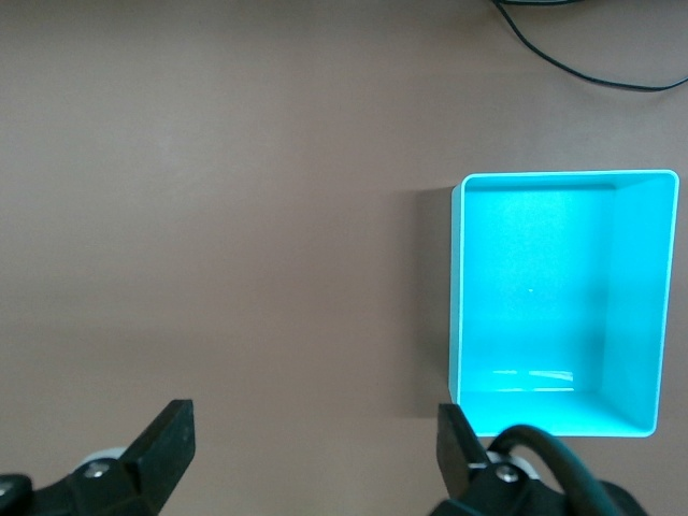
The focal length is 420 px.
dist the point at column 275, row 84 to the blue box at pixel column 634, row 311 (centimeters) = 55
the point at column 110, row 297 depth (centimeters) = 61
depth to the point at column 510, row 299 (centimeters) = 58
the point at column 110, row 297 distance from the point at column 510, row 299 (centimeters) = 58
